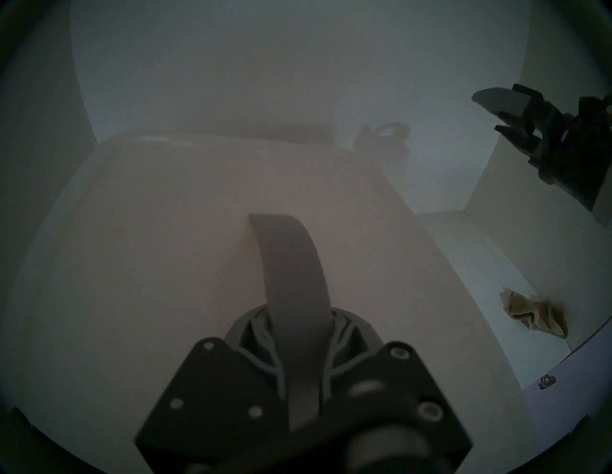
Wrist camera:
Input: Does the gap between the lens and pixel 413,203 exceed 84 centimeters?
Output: No
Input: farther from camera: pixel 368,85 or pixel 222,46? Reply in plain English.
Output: Pixel 368,85.
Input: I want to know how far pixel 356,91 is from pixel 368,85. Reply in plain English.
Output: Just about 2.6 centimeters.
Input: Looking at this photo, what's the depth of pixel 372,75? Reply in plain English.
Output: Estimated at 41.4 centimeters.
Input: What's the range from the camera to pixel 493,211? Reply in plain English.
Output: Maybe 61.1 centimeters.
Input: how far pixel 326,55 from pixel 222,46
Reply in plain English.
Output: 18.1 centimeters
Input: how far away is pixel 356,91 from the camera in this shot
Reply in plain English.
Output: Approximately 43.2 centimeters.
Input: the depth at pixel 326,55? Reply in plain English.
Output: Maybe 37.9 centimeters.
